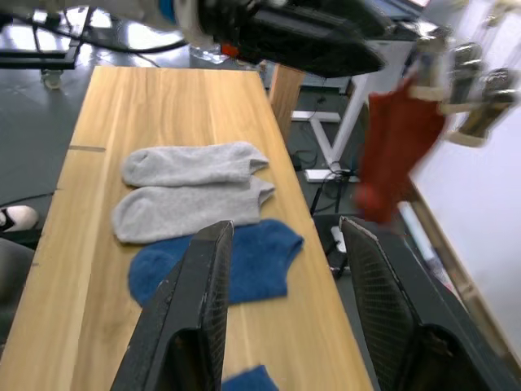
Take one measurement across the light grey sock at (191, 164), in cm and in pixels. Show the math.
True size ≈ 19.0 cm
Endpoints: (122, 169), (267, 160)
Apparent size = sqrt((267 - 122)^2 + (169 - 160)^2) = 145 px
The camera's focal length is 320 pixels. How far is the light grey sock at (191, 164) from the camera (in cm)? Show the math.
Depth = focal length * true size / apparent size = 320 * 19.0 / 145 = 41.9 cm
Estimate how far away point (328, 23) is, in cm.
15.2
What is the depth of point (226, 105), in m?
0.55
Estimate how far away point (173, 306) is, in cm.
6.4
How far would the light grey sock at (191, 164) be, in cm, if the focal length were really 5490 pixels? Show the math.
Depth = focal length * true size / apparent size = 5490 * 19.0 / 145 = 719.4 cm
